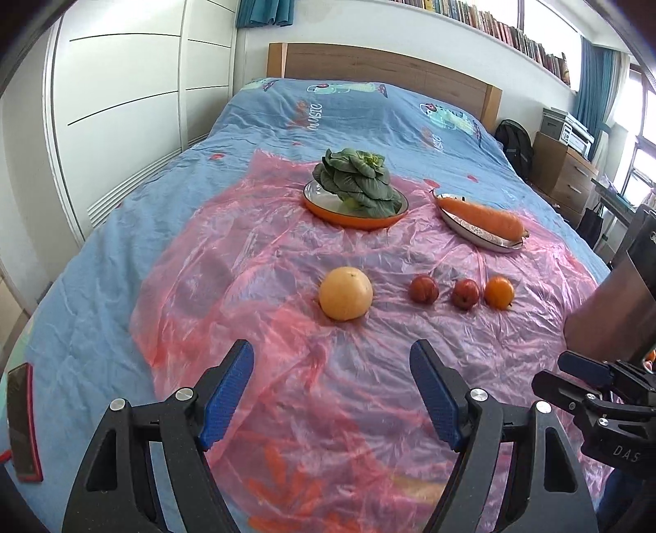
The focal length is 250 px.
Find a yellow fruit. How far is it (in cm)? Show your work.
Position in the image: (345, 291)
Endpoints: (319, 293), (372, 293)
Size in the image = 372 - 319 = 53 px
Physical size ≈ 5.0 cm
Distance from the camera = focal length · physical size / size in the image = 250 · 5.0 / 53 = 23.6 cm
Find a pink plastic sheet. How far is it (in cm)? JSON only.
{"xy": [331, 445], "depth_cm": 14.5}
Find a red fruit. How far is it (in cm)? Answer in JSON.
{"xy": [465, 294], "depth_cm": 25.2}
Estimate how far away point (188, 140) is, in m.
1.006
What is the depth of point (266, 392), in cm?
15.9
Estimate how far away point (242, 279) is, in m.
0.232
